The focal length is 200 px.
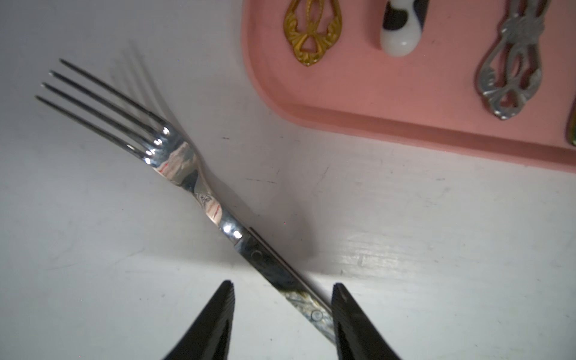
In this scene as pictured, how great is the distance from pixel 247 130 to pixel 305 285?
8.7 centimetres

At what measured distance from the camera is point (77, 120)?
0.109 metres

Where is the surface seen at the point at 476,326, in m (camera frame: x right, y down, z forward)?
(0.110, 0.081, 0.115)

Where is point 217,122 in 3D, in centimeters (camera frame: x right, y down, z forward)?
(-3.5, -2.6, 10.5)

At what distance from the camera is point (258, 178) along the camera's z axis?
10.8 centimetres

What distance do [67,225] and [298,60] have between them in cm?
15.9

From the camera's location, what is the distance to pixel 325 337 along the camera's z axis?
0.123 metres

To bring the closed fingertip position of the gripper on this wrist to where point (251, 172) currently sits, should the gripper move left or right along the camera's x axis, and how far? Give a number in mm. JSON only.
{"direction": "left", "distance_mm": 18}

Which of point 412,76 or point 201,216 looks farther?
point 201,216

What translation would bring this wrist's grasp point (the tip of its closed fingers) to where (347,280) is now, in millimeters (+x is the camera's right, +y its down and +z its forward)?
(36, 6, 20)

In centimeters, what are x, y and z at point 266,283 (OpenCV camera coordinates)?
(-1.1, 6.0, 11.9)

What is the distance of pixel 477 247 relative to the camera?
0.107 metres

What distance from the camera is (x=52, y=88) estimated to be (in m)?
0.107

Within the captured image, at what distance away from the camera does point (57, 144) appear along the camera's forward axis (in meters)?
0.112

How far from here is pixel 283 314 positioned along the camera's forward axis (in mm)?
122

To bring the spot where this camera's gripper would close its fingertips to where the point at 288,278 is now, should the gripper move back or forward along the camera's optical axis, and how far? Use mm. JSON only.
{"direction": "forward", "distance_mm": 18}

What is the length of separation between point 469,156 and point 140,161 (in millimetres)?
170

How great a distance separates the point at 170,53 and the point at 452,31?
0.132 metres

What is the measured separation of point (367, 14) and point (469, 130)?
0.069m

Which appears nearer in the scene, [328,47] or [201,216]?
[328,47]

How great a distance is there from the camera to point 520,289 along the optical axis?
0.109 metres

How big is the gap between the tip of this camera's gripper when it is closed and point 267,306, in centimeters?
3.6

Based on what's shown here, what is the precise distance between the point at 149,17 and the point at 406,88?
0.127 m

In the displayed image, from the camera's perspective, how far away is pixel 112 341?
134 millimetres
